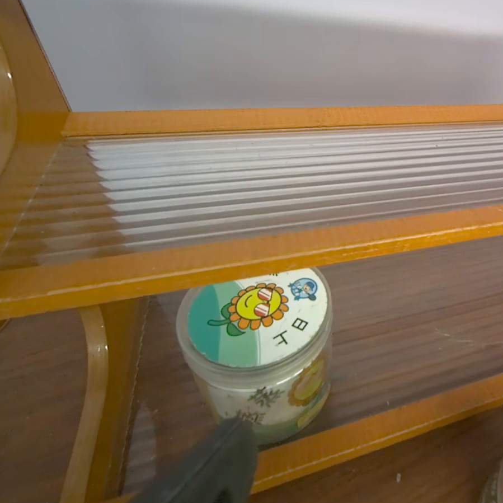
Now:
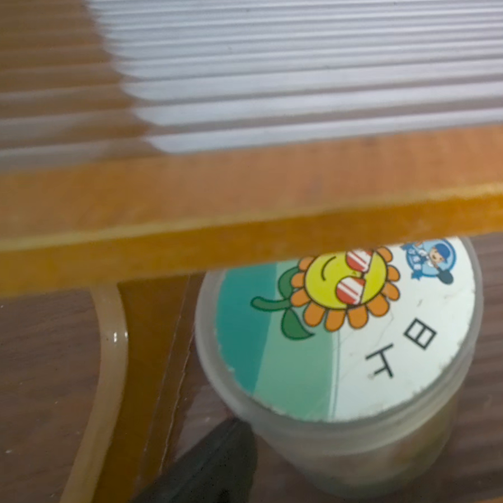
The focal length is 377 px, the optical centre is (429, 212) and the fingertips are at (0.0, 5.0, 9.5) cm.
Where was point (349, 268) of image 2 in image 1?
[260, 299]
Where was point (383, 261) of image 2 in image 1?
[278, 294]
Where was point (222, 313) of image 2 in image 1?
[192, 328]
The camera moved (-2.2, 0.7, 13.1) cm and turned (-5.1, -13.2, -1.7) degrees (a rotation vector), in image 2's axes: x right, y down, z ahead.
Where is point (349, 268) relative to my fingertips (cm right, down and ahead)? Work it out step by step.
In image 1: (260, 299)
Lens distortion: small, but non-square pixels can throw off triangulation
Depth ≈ 11.5 cm
Right of the camera = (x - centre x) * depth / focal length = (349 - 429) * 11.5 / 377 = -2.4 cm
Down from the camera = (y - centre y) * depth / focal length = (268 - 212) * 11.5 / 377 = 1.7 cm
From the fingertips = (right, down, depth) - fingertips = (-2.4, 1.7, 11.5) - (0.0, 5.0, 9.5) = (-2.4, -3.3, 2.0) cm
Between the fingers? no
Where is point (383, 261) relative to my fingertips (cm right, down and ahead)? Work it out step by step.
In image 1: (278, 294)
Lens distortion: small, but non-square pixels can throw off triangulation
Depth ≈ 11.6 cm
Right of the camera = (x - centre x) * depth / focal length = (383 - 429) * 11.6 / 377 = -1.4 cm
Down from the camera = (y - centre y) * depth / focal length = (261 - 212) * 11.6 / 377 = 1.5 cm
From the fingertips = (right, down, depth) - fingertips = (-1.4, 1.5, 11.6) - (0.0, 5.0, 9.5) = (-1.4, -3.5, 2.1) cm
Between the fingers? no
